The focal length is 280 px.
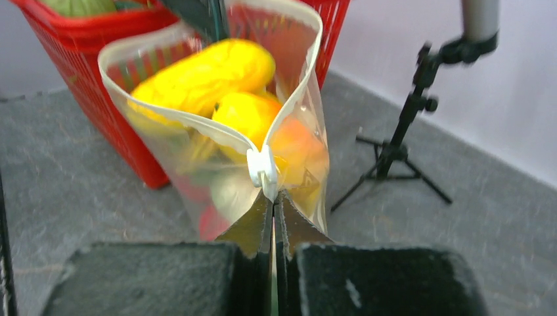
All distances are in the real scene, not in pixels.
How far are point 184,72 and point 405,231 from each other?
1.117 ft

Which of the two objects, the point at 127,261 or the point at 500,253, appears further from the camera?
the point at 500,253

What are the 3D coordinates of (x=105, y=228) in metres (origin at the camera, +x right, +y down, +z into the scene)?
(-0.217, 0.087, 0.357)

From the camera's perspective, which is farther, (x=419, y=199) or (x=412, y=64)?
(x=412, y=64)

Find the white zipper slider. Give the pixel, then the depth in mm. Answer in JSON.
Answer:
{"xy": [263, 168], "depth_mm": 111}

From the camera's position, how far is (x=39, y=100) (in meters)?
0.563

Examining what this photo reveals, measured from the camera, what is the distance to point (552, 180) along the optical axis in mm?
484

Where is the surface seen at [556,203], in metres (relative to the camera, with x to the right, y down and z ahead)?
(0.440, 0.070, 0.445)

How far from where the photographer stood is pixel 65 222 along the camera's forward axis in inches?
14.16

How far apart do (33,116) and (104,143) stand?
0.569ft

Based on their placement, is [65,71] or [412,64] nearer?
[65,71]

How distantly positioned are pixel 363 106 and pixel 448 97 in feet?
0.549

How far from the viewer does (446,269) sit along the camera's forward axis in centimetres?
3.2

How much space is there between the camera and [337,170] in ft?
1.531

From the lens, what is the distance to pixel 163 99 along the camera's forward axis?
0.677 feet

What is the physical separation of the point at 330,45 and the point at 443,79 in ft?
0.833

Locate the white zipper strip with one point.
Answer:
[197, 125]

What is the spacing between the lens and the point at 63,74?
0.416 meters

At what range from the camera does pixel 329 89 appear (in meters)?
0.680
